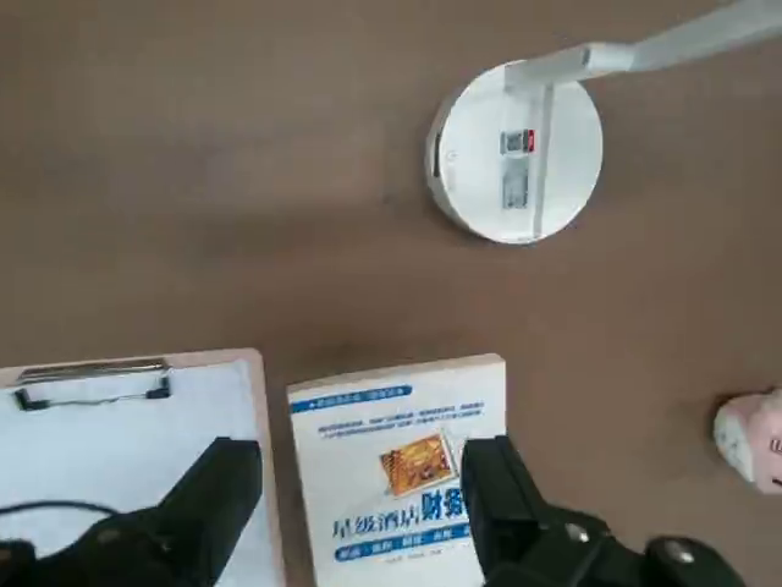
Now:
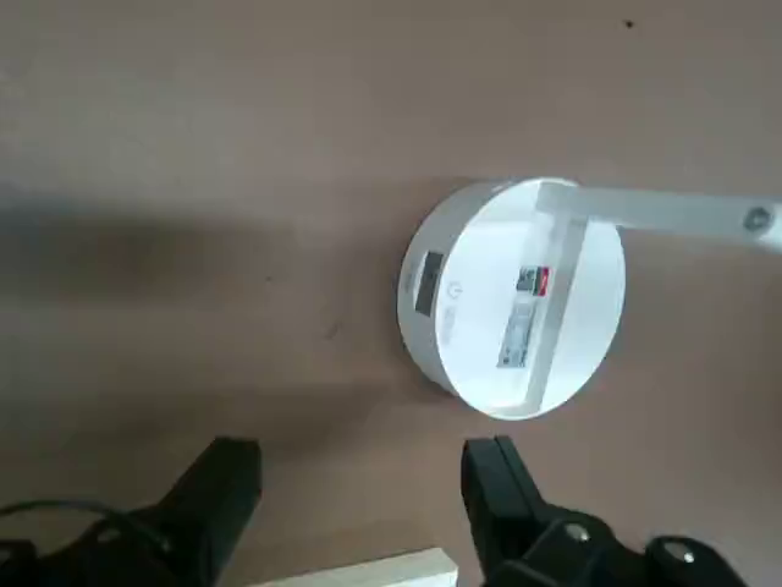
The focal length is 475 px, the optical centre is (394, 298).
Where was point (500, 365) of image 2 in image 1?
[505, 207]
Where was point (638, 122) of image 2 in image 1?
out of view
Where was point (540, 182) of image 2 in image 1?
[505, 66]
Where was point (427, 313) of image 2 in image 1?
[438, 175]
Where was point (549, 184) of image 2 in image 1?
[512, 65]
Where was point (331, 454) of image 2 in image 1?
[399, 285]
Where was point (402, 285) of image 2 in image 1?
[426, 163]
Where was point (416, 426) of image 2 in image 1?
[457, 264]
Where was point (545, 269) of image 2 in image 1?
[531, 130]
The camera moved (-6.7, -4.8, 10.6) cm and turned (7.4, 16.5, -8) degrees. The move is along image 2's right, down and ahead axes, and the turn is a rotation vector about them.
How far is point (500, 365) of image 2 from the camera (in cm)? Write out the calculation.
Same point in image 1: (505, 207)
Lens distortion: small
Without the rotation = (505, 207) rotated by (-7.4, -16.5, 8) degrees = (373, 277)
Disparity in x = 373 - 500 = -127 px
Pixels from centre = 373 - 394 = -21 px
Depth = (focal length * move right - pixels from centre * move ahead) / disparity = (475 * (-6.7) - (-21) * 10.6) / (-127) = (-3182.5 - (-222.6)) / (-127) = -2959.9 / (-127) = 23.3 cm
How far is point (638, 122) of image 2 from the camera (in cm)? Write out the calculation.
Same point in image 1: out of view, so can't triangulate
Depth: about 28.0 cm
